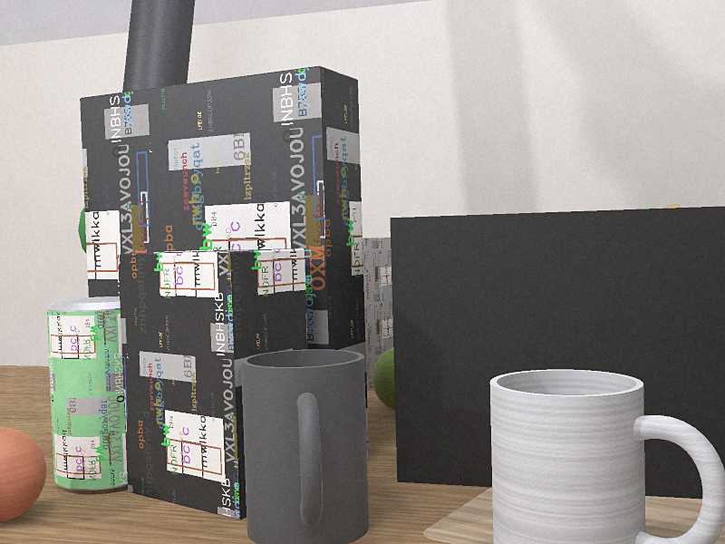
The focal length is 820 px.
farther object (the box seen at column 198, row 364 | the mug seen at column 585, row 461):
The box.
depth of pixel column 129, row 467:
51.9 cm.
deeper object, pixel column 632, row 535 vs the can seen at column 87, row 394:
The can seen at column 87, row 394.
depth at pixel column 631, row 45:
101.7 cm.
pixel column 546, row 477 camera depth:
34.6 cm.
distance between the can seen at column 87, row 394 and the mug seen at column 585, row 461:
31.6 cm.
